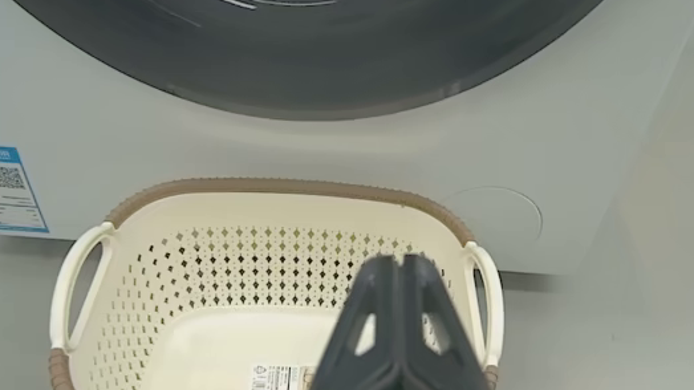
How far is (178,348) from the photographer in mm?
590

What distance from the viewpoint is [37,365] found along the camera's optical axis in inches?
22.92

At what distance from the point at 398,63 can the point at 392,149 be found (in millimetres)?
116

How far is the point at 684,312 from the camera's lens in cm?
65.0

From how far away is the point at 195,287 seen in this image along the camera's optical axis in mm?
598

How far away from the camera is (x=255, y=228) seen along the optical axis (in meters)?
0.574

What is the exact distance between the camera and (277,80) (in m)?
0.455

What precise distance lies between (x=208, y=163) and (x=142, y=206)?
66 mm

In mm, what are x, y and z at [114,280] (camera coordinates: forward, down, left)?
(514, 67, 179)

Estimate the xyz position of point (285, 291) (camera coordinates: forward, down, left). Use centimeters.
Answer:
(60.9, 9.1, 5.6)

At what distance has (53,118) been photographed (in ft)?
1.768

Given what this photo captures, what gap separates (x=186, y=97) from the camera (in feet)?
1.562

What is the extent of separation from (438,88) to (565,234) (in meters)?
0.242

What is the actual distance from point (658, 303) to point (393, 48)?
0.428 metres

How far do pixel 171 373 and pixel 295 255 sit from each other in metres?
0.145

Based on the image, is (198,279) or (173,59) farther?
(198,279)

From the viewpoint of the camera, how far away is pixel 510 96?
493 mm

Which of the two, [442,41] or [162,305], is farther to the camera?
[162,305]

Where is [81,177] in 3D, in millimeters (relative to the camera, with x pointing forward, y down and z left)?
(586, -15, 233)

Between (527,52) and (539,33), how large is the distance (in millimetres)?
15
